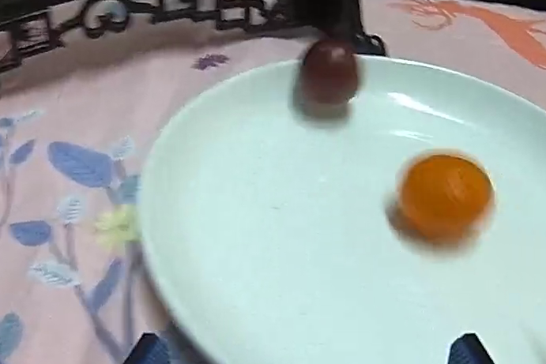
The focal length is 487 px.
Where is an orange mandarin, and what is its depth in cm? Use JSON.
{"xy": [446, 192], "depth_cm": 20.9}
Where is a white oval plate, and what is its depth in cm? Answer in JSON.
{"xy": [292, 328], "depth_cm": 18.6}
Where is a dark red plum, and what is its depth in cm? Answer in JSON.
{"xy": [329, 77], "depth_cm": 26.8}
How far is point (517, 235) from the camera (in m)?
0.237
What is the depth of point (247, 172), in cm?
24.9
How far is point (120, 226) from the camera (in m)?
0.221
